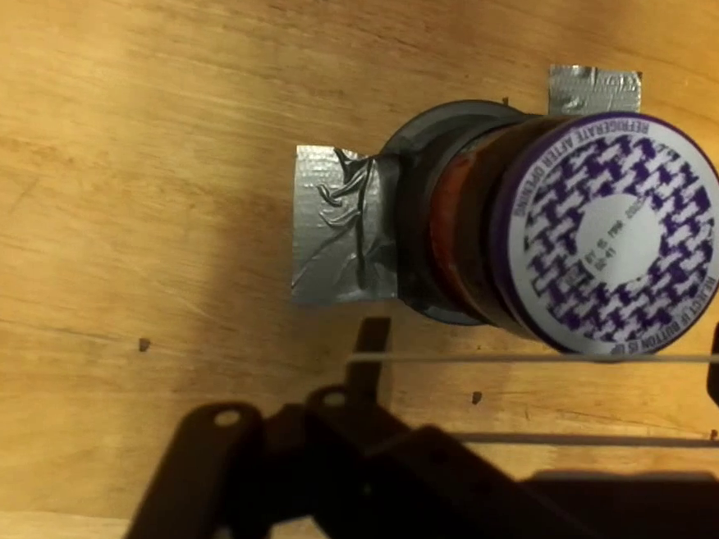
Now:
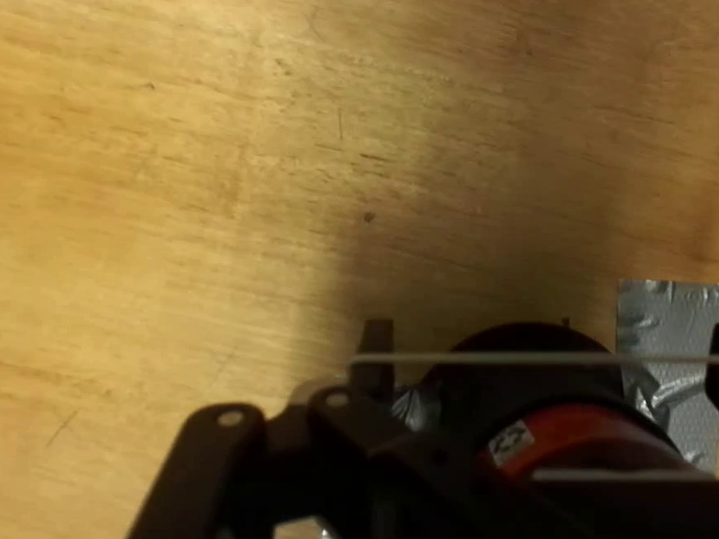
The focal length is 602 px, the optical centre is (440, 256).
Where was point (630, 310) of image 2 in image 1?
[560, 93]
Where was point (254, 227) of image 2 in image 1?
[213, 0]
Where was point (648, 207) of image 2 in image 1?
[575, 0]
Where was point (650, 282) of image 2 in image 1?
[576, 68]
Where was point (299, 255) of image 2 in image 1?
[259, 29]
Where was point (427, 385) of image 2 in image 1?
[385, 155]
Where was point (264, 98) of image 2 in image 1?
out of view
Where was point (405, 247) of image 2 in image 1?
[360, 26]
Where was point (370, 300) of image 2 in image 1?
[329, 76]
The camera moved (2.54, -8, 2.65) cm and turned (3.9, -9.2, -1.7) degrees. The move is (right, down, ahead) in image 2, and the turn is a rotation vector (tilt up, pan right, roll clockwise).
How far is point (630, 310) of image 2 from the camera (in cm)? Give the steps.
Same point in image 1: (560, 93)
Lens distortion: small
Without the rotation = (560, 93) rotated by (-3.9, 9.2, 1.7) degrees = (666, 135)
Shift in y = 135 − 310 = -175 px
Pixels from centre = 135 − 256 = -121 px
Depth = (focal length × move down − pixels from centre × move ahead) / shift = (602 × (-8) − (-121) × 2.65) / (-175) = (-4816 − (-320.65)) / (-175) = -4495.35 / (-175) = 25.7 cm
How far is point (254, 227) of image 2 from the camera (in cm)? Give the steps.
Same point in image 1: (213, 0)
Lens distortion: small
Without the rotation = (213, 0) rotated by (-3.9, 9.2, 1.7) degrees = (329, 52)
Shift in y = 52 − 227 = -175 px
Pixels from centre = 52 − 256 = -204 px
Depth = (focal length × move down − pixels from centre × move ahead) / shift = (602 × (-8) − (-204) × 2.65) / (-175) = (-4816 − (-540.6)) / (-175) = -4275.4 / (-175) = 24.4 cm
